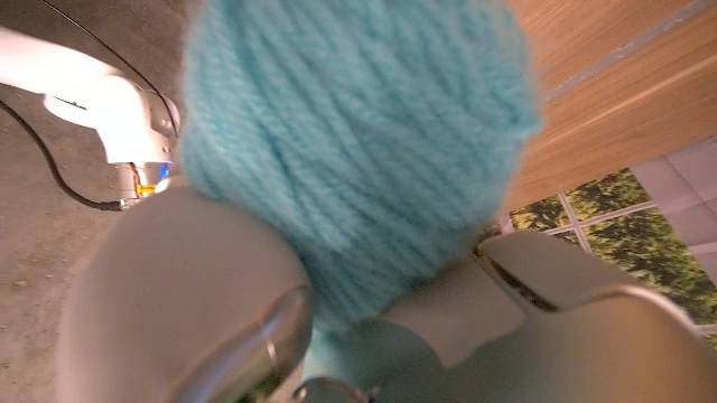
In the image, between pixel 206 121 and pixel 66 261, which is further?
pixel 66 261

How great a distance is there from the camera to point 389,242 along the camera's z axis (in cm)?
6.6

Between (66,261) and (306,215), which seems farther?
(66,261)

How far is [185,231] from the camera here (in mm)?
62

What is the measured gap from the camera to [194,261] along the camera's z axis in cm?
5.8

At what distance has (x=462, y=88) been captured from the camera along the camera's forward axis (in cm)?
6.2

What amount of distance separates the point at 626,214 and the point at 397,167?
637 mm

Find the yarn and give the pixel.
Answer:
[359,146]

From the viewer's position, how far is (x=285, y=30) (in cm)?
6.0

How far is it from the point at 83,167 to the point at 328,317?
105.2cm

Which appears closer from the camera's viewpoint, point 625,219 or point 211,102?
point 211,102

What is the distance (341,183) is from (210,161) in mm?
36

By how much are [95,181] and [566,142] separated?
3.952ft

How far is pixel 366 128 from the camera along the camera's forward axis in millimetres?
62

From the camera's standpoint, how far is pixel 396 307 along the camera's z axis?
6.7 centimetres

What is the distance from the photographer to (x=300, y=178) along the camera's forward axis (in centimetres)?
6.3

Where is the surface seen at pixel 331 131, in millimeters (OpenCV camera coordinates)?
(-7, -19, 62)

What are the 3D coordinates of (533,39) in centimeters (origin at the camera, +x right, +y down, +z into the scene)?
(23.8, -21.8, 33.9)
